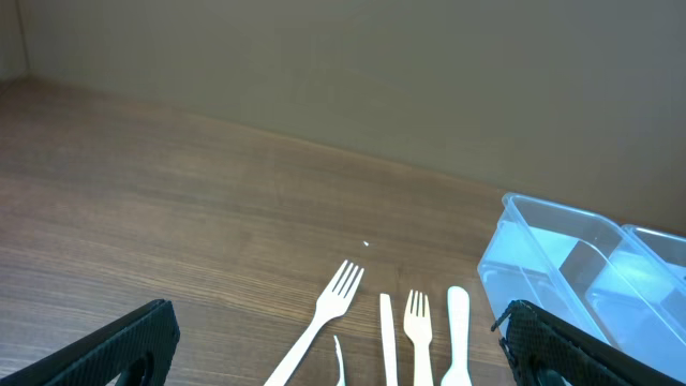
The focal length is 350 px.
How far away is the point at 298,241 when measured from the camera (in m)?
0.38

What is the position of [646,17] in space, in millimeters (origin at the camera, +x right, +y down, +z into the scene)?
(432, -250, 491)

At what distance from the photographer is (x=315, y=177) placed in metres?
0.51

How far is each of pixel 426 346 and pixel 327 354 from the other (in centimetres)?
8.5

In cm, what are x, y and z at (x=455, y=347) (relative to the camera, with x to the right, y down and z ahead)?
(9.7, 13.4, 30.1)

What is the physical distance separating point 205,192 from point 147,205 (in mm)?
64

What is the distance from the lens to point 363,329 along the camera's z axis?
0.30 metres

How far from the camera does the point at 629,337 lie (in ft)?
1.12

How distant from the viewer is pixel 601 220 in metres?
0.38

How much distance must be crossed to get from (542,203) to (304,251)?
10.48 inches

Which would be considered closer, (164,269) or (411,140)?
(164,269)

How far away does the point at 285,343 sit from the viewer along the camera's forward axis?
27.1 cm

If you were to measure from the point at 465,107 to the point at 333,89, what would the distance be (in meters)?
0.22

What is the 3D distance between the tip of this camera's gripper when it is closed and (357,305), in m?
0.24

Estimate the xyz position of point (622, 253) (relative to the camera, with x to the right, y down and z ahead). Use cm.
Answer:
(29.4, 6.3, 36.3)

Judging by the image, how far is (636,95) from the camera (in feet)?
1.80

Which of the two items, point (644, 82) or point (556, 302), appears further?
point (644, 82)

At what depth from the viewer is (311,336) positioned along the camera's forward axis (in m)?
0.28

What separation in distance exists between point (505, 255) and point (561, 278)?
0.299 ft

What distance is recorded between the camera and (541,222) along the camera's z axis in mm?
391

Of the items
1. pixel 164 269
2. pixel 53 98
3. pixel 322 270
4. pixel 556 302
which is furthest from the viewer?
pixel 53 98

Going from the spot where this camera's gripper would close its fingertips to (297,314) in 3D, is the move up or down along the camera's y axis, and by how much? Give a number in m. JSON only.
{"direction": "down", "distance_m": 0.070}

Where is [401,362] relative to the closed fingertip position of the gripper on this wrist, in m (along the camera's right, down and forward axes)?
(0.048, 0.103, 0.185)

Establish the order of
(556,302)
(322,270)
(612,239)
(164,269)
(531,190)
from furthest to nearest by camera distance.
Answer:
(531,190), (612,239), (322,270), (164,269), (556,302)

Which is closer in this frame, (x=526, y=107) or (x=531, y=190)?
(x=526, y=107)

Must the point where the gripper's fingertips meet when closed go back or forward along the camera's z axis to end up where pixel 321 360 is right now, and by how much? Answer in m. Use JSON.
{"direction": "forward", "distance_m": 0.170}

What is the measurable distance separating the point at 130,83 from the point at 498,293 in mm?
636
